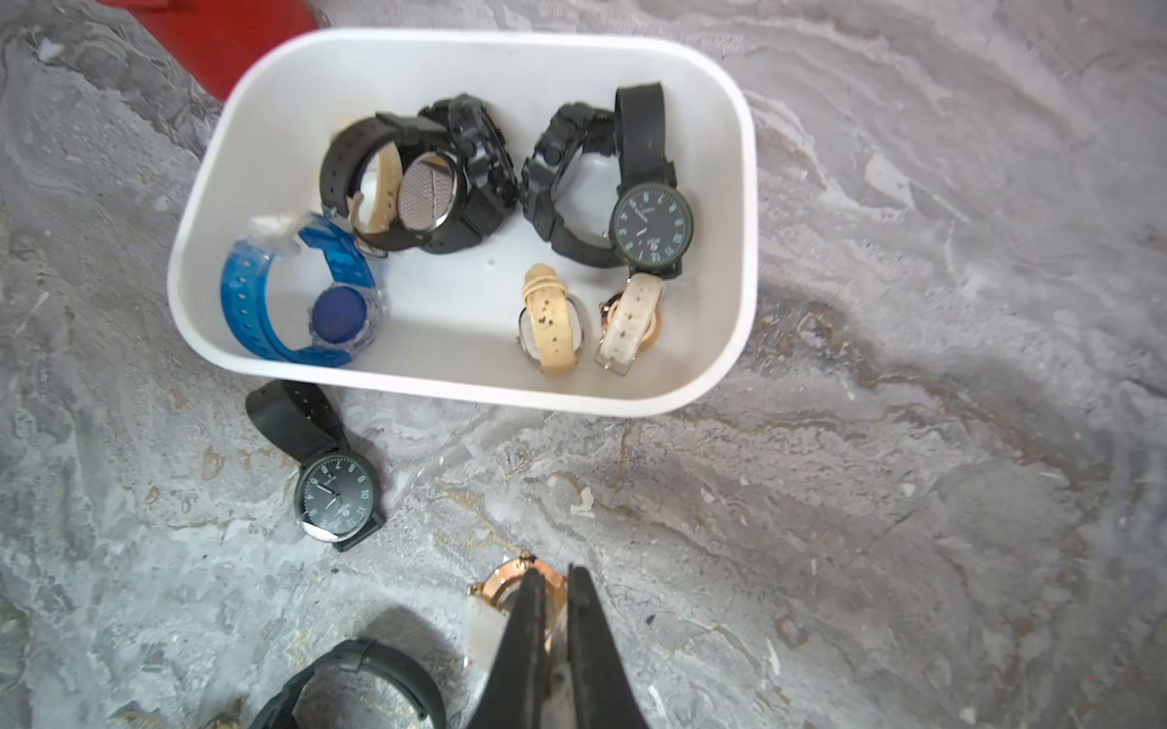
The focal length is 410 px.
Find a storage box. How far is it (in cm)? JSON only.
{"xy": [342, 74], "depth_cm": 21.9}
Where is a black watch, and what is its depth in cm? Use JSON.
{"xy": [293, 416], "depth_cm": 19.9}
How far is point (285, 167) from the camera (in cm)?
21.2
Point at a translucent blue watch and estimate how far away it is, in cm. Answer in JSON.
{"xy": [346, 310], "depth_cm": 22.1}
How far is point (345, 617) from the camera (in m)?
0.20
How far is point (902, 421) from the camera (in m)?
0.21
